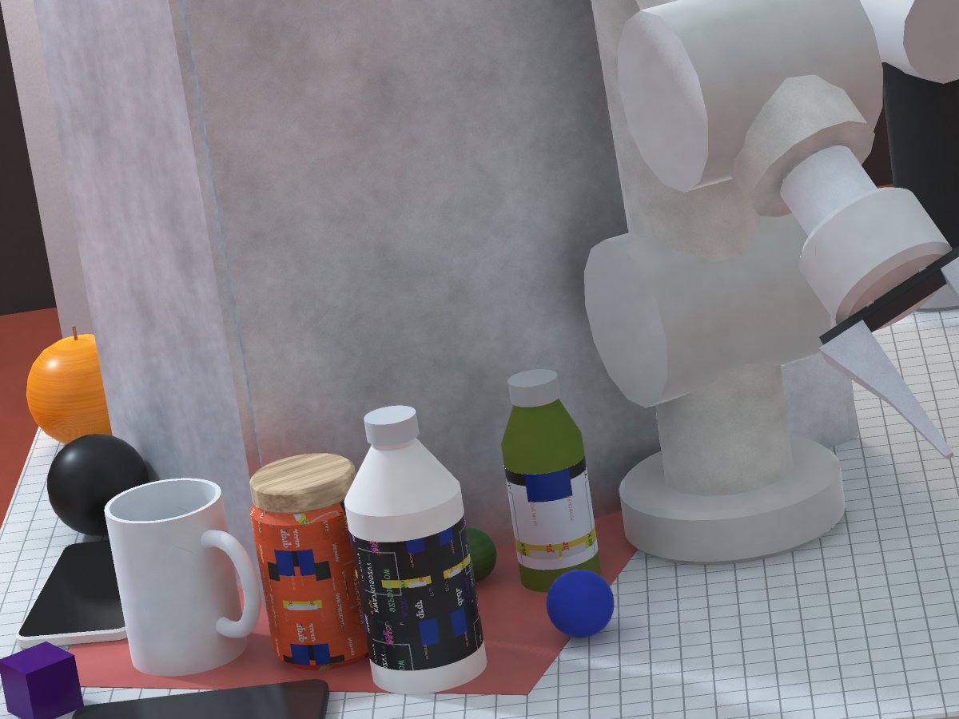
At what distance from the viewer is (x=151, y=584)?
2334 mm

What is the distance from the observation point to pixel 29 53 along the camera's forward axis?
3.685 m

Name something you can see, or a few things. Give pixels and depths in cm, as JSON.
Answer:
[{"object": "cube", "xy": [41, 682], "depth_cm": 230.9}, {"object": "jar", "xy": [308, 561], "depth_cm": 230.1}]

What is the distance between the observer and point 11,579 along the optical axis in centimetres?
254.1

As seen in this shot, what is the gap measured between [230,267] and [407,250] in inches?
4.52

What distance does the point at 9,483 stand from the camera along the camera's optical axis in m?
5.082

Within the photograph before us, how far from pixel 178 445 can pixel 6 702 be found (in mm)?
248

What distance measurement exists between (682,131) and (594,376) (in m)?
0.299

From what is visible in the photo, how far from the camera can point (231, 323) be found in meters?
2.364

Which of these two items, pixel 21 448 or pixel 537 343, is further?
pixel 21 448

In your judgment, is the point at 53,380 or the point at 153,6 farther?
the point at 53,380

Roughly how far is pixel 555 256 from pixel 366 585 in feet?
0.922

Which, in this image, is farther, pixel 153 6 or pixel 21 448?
pixel 21 448

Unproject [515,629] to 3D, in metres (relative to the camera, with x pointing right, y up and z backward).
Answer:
(0.022, -0.160, -2.347)

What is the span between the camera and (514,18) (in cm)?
238.9

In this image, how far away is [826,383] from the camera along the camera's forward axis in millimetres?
2545

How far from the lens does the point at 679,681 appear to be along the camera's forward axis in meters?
2.245

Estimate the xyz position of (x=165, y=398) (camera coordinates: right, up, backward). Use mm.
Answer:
(-200, -25, -2515)
